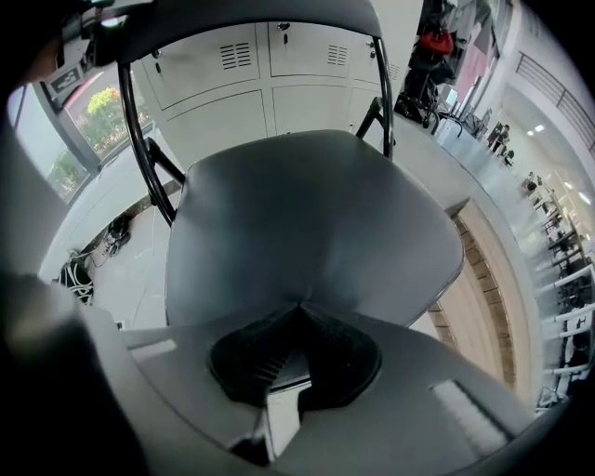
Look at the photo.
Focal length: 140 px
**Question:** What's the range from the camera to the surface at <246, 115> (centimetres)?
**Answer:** Approx. 54.1cm

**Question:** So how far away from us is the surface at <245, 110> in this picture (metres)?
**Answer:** Approx. 0.520m

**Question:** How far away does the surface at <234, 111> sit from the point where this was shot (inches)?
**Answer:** Approx. 20.1in

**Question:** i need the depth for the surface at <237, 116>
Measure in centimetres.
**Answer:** Approx. 53.2cm

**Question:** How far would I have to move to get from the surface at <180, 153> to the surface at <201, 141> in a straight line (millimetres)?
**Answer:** Approx. 142mm

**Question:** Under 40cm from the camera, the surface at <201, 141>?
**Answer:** Nope

